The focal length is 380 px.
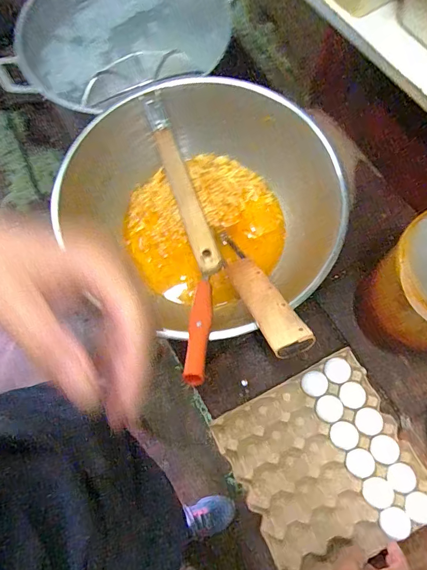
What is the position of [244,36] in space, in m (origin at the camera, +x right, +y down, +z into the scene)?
(0.075, -0.605, 0.916)

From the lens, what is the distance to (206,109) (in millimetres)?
701

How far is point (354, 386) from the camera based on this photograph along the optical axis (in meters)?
0.643

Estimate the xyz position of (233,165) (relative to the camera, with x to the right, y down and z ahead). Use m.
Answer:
(0.039, -0.239, 0.752)

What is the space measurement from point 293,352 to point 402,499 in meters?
0.344

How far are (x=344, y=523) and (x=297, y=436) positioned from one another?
14.6 centimetres

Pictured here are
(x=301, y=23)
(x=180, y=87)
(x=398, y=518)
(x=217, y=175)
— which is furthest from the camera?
(x=301, y=23)

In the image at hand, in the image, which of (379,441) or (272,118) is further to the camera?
(272,118)

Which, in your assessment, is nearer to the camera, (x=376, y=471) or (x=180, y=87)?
(x=376, y=471)

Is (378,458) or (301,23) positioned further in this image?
(301,23)

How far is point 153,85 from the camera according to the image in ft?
2.212

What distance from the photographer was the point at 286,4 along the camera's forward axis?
0.838m

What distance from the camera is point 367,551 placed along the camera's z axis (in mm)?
574

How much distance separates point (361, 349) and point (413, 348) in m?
0.089

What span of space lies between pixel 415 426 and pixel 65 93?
3.169 feet

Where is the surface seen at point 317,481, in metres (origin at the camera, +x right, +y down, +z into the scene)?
(0.172, 0.324, 0.620)

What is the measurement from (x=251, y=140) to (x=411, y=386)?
0.545 metres

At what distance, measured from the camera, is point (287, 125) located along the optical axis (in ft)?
2.260

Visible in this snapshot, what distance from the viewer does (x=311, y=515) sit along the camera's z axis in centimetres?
60.9

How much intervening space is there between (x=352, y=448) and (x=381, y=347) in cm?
19.5

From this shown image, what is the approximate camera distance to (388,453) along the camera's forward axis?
612 millimetres

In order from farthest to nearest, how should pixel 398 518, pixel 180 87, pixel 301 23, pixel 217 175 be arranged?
1. pixel 301 23
2. pixel 217 175
3. pixel 180 87
4. pixel 398 518

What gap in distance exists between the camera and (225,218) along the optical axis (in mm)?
733
